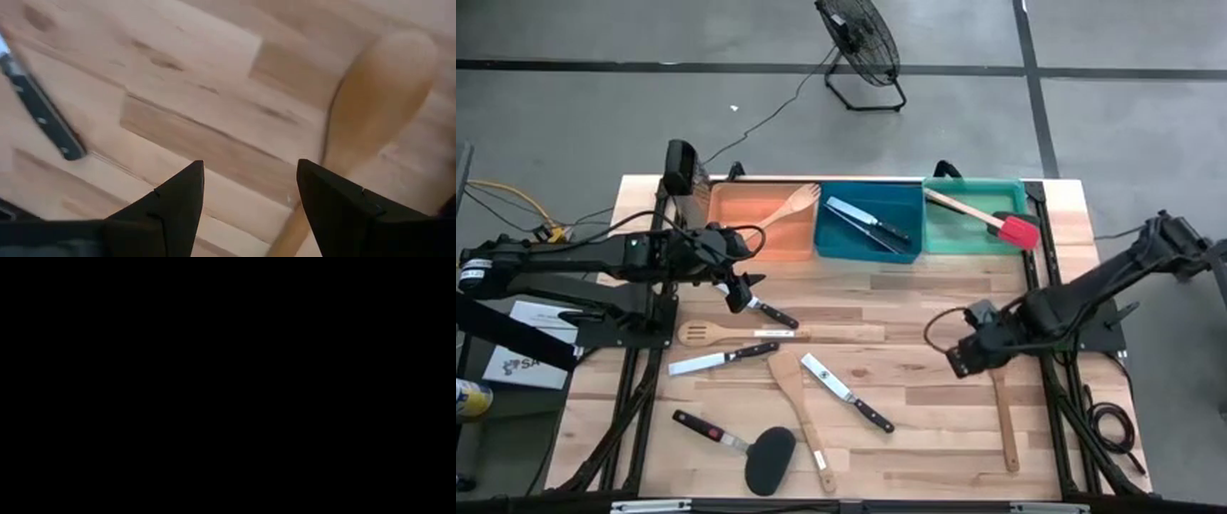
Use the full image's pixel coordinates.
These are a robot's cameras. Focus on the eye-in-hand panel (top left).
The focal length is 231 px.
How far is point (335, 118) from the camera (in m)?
0.195
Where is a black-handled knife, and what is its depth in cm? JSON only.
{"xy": [39, 107], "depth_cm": 23.6}
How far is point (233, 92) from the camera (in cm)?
20.5
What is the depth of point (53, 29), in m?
0.219
